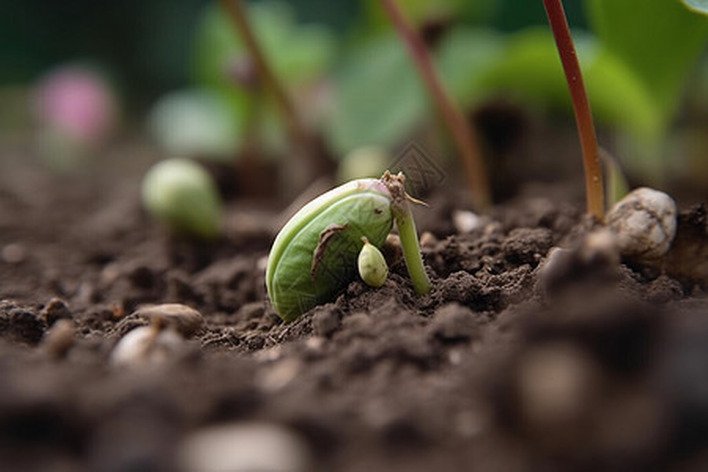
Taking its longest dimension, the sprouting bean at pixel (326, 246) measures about 0.021 m.
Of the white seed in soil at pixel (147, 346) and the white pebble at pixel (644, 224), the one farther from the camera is the white pebble.
